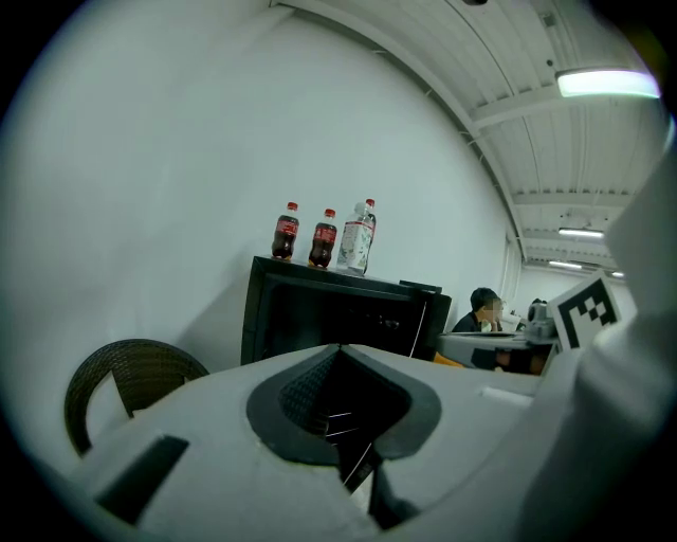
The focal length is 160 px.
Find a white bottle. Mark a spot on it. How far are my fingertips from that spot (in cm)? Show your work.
Where the fingertips would meet: at (350, 342), depth ≈ 11.0 cm
White bottle: at (358, 230), depth ≈ 36.8 cm
Ahead = object depth - fingertip depth = 36.8 - 11.0 = 25.8 cm
Right of the fingertips ≈ 3.7 cm
Down from the fingertips ≈ -14.4 cm
Distance = √(ahead² + right² + down²) = √(25.8² + 3.7² + (-14.4)²) = 29.8 cm
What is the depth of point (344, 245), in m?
0.387
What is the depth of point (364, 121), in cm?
68.8
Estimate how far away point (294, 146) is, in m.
0.567
